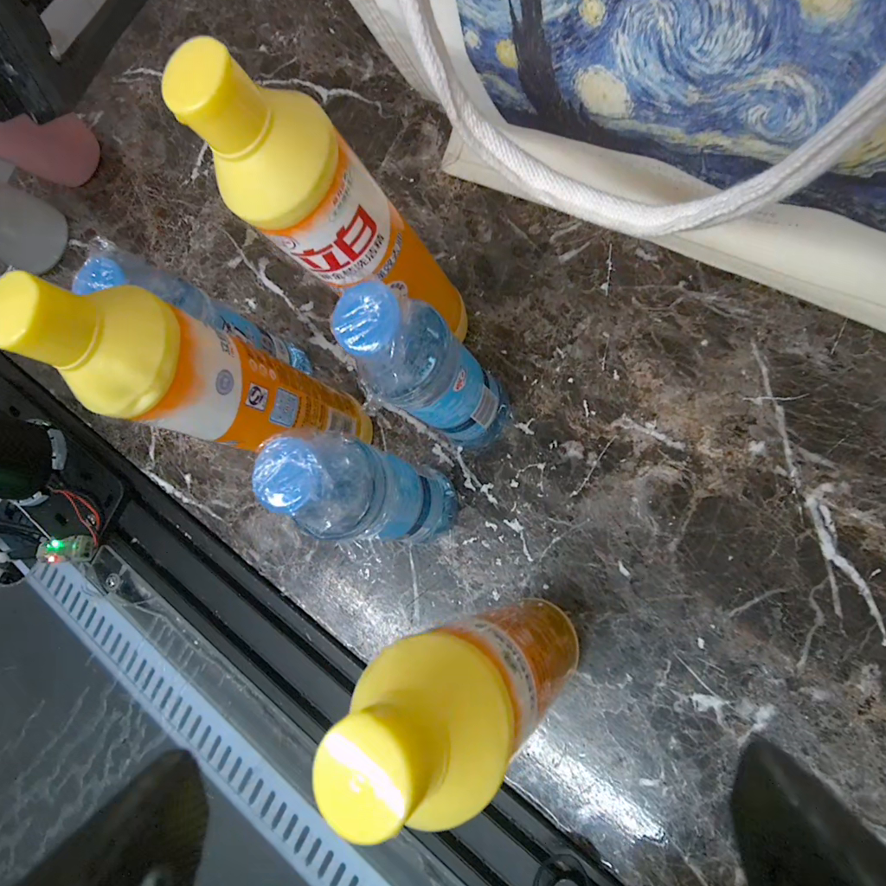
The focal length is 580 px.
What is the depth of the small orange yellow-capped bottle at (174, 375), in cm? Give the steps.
Physical span ≈ 4.7 cm
Endpoints: (149, 423), (202, 323)
Span in pixels = √((202 - 149)² + (423 - 323)²) = 113 px
Depth = focal length × physical span / span in pixels = 580 × 4.7 / 113 = 24.1 cm
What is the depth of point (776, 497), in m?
0.340
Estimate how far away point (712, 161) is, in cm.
29.5
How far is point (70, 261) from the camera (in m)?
0.550
